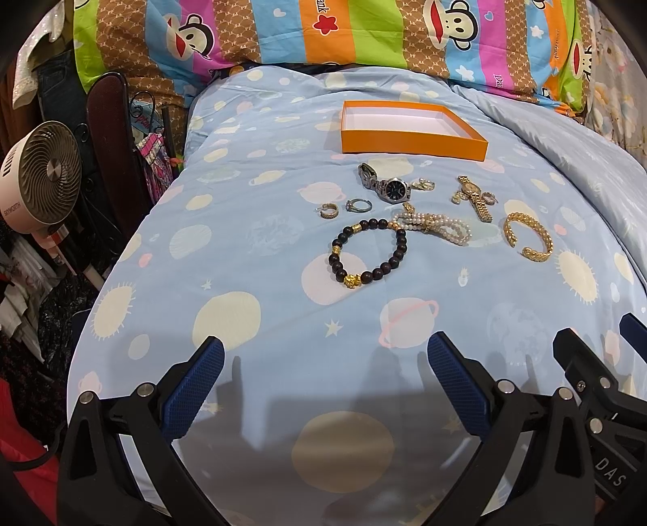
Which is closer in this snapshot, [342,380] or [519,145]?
[342,380]

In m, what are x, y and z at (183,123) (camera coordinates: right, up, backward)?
(-0.432, 0.431, -0.595)

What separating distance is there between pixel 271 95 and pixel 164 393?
0.711 meters

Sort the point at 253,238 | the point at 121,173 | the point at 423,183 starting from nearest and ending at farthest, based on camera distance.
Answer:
the point at 253,238, the point at 423,183, the point at 121,173

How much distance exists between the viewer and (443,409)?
108 millimetres

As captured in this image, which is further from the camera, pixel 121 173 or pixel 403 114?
pixel 121 173

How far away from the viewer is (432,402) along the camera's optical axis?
0.112 m

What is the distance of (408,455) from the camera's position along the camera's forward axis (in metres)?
0.094

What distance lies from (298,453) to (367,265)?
0.435 ft

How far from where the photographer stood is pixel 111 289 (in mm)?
193

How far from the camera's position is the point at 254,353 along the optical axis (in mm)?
143

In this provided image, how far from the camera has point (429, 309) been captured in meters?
0.149

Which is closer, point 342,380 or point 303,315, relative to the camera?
point 342,380

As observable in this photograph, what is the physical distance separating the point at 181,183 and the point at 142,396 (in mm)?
342

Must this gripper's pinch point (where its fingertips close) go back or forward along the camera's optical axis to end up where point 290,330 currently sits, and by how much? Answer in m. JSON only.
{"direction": "forward", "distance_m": 0.021}

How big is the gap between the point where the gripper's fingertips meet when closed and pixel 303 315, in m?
0.031

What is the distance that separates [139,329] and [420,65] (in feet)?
2.760

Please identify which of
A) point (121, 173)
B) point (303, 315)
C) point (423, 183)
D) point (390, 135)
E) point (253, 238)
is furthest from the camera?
point (121, 173)

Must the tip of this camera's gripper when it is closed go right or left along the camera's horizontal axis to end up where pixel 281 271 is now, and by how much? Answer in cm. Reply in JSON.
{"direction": "left", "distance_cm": 3.1}

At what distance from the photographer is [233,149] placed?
0.369 metres

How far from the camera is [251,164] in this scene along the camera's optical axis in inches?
12.54

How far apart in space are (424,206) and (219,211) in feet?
0.691

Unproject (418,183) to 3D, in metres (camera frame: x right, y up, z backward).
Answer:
(0.102, 0.086, -0.245)

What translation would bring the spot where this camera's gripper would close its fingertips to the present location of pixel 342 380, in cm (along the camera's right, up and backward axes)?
(1.1, -3.0, 0.3)

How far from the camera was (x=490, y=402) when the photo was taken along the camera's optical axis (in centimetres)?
5.7

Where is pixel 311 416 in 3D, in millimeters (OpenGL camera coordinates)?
(-6, -82, -115)

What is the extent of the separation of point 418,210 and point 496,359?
0.145 m
